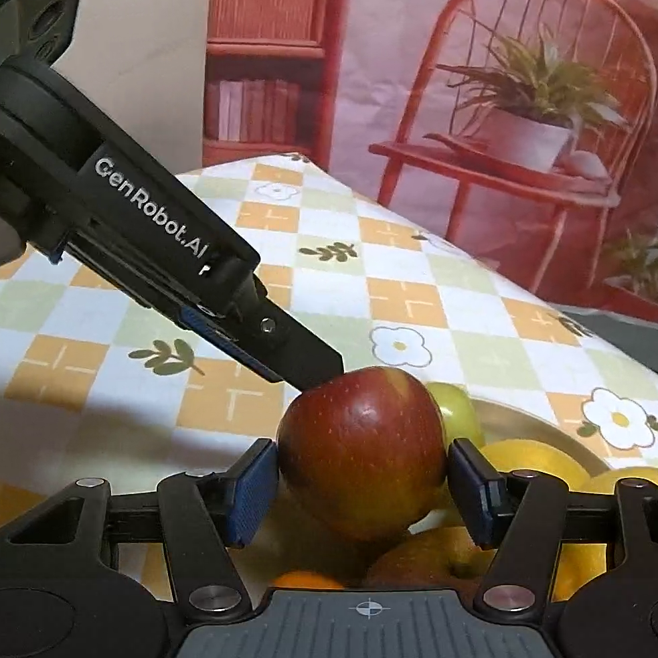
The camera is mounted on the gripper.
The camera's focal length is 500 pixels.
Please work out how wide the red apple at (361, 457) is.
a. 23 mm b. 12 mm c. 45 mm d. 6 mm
c
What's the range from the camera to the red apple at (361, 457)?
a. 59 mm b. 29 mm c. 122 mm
c
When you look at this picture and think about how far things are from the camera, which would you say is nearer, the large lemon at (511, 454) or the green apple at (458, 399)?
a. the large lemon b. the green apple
a
